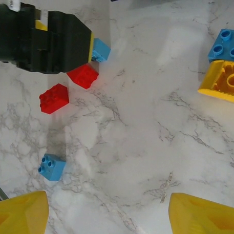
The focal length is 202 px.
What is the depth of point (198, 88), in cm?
20.6
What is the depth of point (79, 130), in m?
0.306
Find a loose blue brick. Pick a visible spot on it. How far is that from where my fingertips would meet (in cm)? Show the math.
Where the fingertips would meet: at (108, 202), depth ≈ 9.3 cm
Loose blue brick: at (51, 167), depth ≈ 29.5 cm
Forward = object depth - fingertip depth = 29.5 - 9.3 = 20.2 cm
Right of the fingertips ≈ -8.2 cm
Down from the fingertips ≈ 2.6 cm
Total distance = sqrt(forward^2 + right^2 + down^2) = sqrt(20.2^2 + (-8.2)^2 + 2.6^2) = 22.0 cm
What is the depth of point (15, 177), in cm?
37.1
